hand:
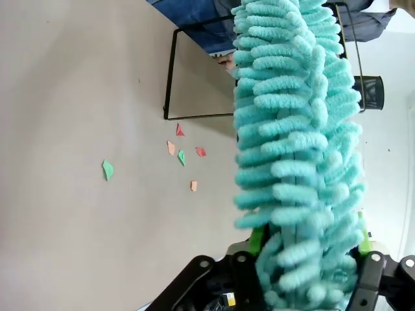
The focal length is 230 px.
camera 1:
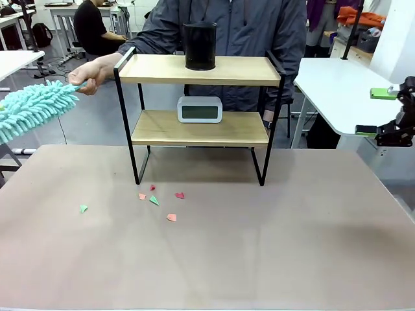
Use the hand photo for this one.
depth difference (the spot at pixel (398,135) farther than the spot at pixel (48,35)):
89.6 cm
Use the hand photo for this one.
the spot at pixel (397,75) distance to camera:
110.5 cm
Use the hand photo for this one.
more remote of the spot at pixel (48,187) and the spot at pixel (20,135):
the spot at pixel (48,187)
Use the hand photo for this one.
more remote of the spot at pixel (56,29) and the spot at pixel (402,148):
the spot at pixel (402,148)
